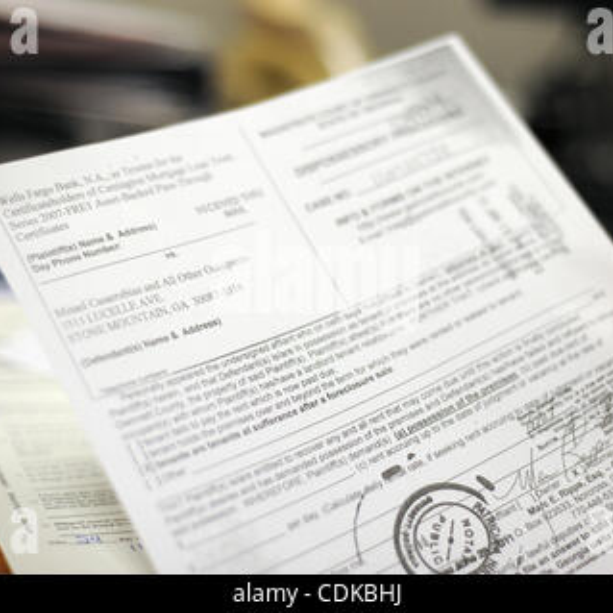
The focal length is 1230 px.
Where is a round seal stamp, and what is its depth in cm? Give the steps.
Position in the image: (446, 531)
Opposite edges: (396, 523), (500, 540)
Span in pixels = √((500 - 396)² + (540 - 523)²) = 105 px
Real span ≈ 4.2 cm
Depth = focal length · real span / span in pixels = 1230 · 4.2 / 105 = 49.2 cm
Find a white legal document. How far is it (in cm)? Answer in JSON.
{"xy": [367, 339], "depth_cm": 52.1}
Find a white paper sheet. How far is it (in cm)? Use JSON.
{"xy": [22, 444], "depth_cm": 56.0}
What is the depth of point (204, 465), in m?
0.474
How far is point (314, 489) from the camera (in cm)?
48.3
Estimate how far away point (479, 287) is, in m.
0.552
